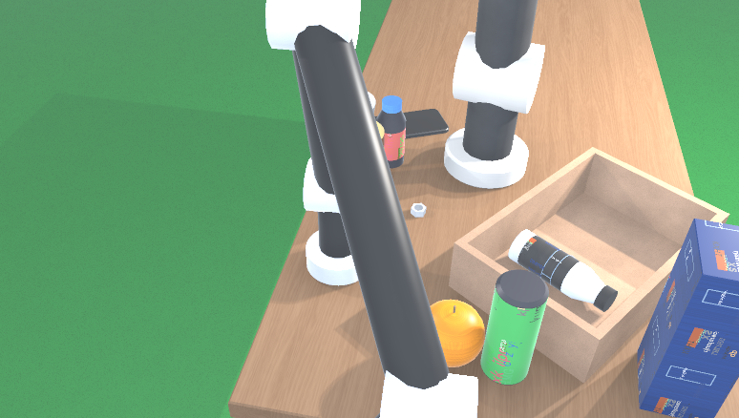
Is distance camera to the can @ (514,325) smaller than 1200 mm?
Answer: yes
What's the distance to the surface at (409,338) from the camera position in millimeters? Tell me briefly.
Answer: Somewhere near 507 mm.
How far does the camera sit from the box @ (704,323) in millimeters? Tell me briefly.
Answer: That's 635 mm.
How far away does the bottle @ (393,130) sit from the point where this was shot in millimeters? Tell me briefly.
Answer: The bottle @ (393,130) sits about 1011 mm away.
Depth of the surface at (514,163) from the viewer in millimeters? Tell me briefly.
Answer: The camera is 1012 mm from the surface at (514,163).
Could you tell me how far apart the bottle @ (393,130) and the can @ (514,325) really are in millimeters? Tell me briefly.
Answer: It's about 415 mm.
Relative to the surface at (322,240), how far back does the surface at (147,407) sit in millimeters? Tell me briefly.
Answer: Depth difference is 831 mm.
